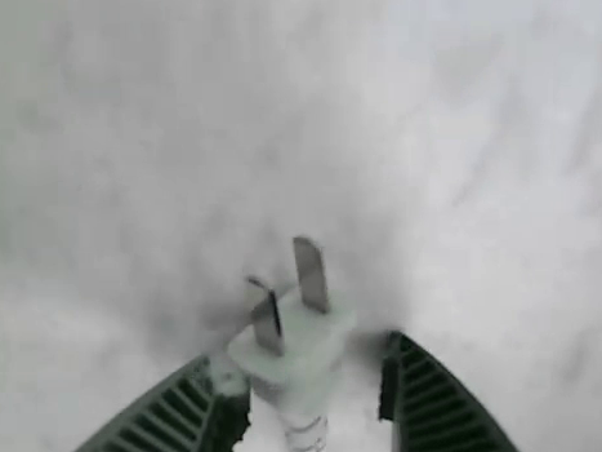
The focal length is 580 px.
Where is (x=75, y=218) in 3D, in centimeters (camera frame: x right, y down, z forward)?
(-4.5, -0.1, 11.5)

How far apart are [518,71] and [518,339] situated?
6.0 centimetres

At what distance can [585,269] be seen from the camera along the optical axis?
4.89 inches

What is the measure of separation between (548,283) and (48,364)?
112mm

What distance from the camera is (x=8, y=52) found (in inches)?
3.89

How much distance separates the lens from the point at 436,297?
127mm

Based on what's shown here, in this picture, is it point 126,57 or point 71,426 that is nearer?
point 126,57

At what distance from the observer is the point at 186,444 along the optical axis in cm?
9.4

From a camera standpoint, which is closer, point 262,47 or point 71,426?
point 262,47

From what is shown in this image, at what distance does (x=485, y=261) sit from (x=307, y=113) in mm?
50

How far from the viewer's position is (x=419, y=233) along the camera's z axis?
119mm

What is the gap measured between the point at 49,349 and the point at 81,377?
0.010 meters

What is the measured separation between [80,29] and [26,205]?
0.038 meters

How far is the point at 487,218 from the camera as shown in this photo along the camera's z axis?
11.8cm

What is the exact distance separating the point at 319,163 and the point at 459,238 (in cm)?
3.4

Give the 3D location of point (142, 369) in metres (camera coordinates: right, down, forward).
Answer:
(-0.037, 0.033, 0.134)

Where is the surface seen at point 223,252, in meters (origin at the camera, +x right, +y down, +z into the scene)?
(-0.016, 0.005, 0.119)

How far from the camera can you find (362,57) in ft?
0.330

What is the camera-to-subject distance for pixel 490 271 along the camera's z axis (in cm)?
12.5

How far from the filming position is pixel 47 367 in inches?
5.18
